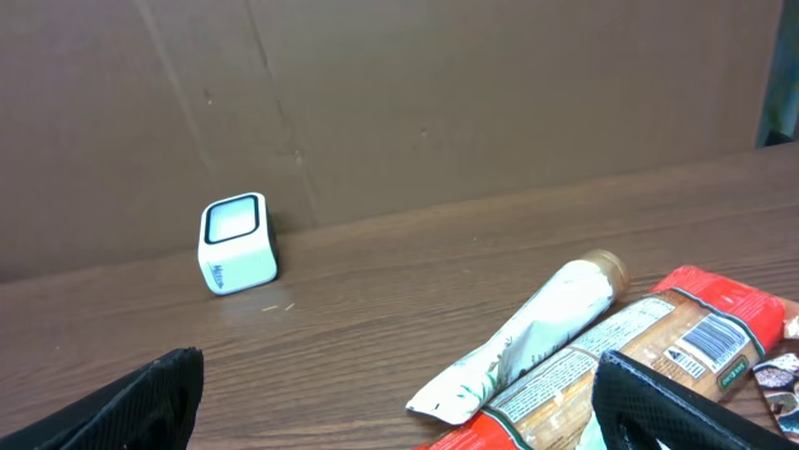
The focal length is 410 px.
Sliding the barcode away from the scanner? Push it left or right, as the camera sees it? right
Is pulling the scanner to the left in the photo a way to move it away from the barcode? yes
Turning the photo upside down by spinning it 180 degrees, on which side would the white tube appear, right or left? left
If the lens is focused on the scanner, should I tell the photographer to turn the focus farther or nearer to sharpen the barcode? nearer
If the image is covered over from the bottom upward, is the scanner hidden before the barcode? no
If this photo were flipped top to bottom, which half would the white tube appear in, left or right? right
